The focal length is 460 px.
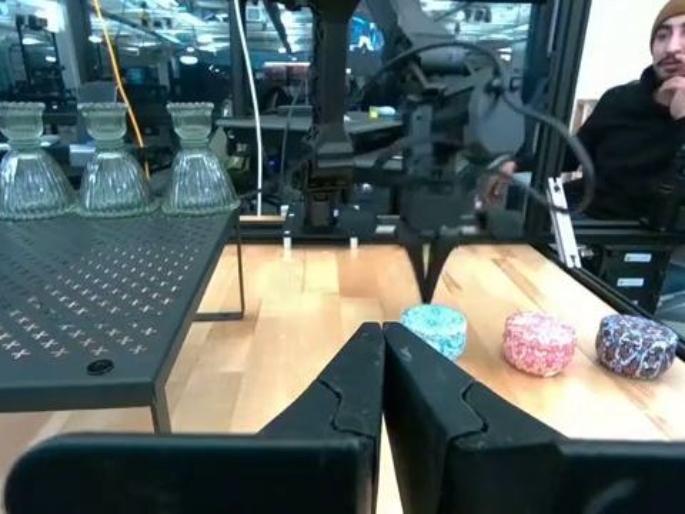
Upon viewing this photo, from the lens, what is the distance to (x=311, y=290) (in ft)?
1.933

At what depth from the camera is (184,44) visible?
3179 millimetres

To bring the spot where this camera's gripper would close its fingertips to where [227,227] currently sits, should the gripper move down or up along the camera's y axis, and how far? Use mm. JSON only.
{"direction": "up", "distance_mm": 44}

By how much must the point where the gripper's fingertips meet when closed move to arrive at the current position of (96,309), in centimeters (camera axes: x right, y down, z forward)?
(-13.4, 0.6, 12.3)

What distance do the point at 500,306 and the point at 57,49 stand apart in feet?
12.085

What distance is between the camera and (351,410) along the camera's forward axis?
64mm

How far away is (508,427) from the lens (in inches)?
2.35

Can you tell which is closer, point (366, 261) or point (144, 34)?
point (366, 261)

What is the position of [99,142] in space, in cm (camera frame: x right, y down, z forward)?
(-20.7, -9.8, 38.9)

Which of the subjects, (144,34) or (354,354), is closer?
(354,354)

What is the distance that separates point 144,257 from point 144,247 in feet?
0.069

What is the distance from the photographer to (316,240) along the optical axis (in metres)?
0.768

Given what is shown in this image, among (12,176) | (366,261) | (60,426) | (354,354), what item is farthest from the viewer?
(366,261)

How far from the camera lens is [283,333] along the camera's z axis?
485mm

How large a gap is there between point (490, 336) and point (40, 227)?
1.410 feet

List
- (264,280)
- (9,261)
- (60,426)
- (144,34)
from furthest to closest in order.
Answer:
(144,34)
(264,280)
(60,426)
(9,261)

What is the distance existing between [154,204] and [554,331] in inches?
15.01

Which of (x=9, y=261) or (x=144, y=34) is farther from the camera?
(x=144, y=34)

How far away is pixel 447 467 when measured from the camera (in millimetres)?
60

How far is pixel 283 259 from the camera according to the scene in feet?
2.280

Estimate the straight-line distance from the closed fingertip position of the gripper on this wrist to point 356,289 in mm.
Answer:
488

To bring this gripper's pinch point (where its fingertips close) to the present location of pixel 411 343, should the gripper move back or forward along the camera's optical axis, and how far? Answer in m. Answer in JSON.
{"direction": "back", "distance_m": 0.019}

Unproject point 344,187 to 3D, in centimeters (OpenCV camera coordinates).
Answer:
(0.3, -10.8, 72.7)

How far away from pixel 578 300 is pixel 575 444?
611 millimetres

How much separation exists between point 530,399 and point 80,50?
3.690 metres

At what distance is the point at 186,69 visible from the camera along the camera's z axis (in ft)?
10.602

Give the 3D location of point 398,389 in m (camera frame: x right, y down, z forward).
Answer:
(0.010, 0.024, 0.082)
